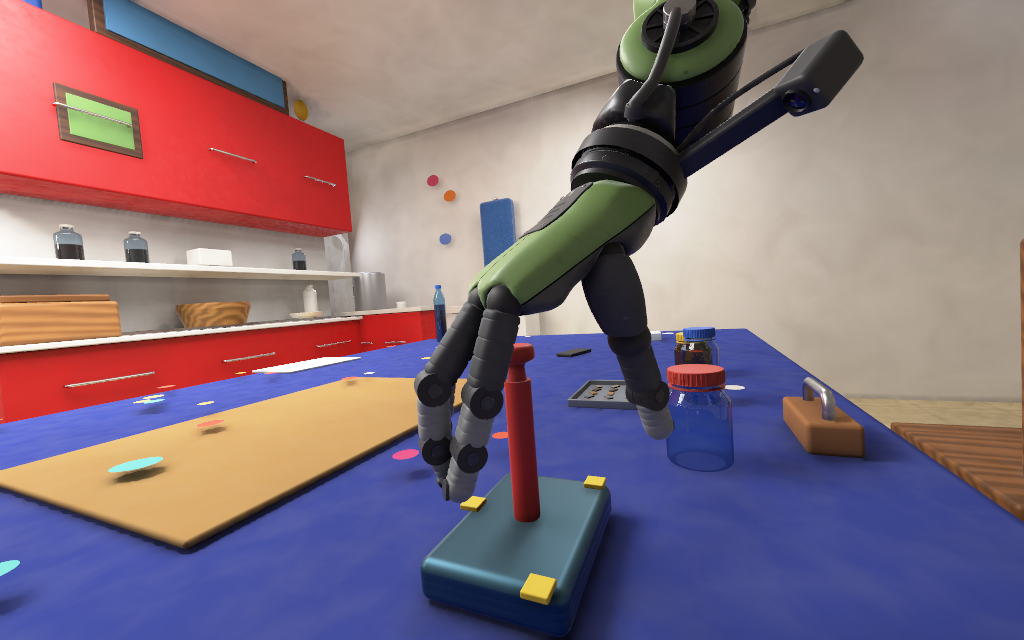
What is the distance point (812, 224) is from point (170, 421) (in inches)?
151.30

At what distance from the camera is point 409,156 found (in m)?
4.48

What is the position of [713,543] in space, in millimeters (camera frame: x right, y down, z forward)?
(148, 164, 289)

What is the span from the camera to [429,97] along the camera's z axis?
12.208 ft

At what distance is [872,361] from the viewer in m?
2.94

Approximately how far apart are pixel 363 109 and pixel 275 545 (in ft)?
14.31

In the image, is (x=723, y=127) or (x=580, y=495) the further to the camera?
(x=580, y=495)

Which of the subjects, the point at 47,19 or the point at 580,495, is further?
the point at 47,19

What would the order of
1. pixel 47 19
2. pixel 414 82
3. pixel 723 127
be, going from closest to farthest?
pixel 723 127
pixel 47 19
pixel 414 82

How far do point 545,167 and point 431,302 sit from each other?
191.0 centimetres

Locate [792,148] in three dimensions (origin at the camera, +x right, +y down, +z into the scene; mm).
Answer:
(2161, -1321, 3037)

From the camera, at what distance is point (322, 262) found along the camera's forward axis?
13.169 feet

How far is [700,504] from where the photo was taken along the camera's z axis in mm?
342

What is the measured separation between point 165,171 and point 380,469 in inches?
121.40

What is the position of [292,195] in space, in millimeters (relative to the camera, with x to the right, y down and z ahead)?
(-1837, -1042, 3299)

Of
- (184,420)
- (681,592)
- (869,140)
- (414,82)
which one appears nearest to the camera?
(681,592)

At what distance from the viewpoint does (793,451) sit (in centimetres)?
43.4

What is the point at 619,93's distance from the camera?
0.692 feet

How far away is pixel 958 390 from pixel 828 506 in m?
3.77

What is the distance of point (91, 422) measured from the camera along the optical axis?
0.82m

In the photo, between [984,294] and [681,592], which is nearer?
[681,592]

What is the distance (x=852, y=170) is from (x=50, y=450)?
13.706 ft

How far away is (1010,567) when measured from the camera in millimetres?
245
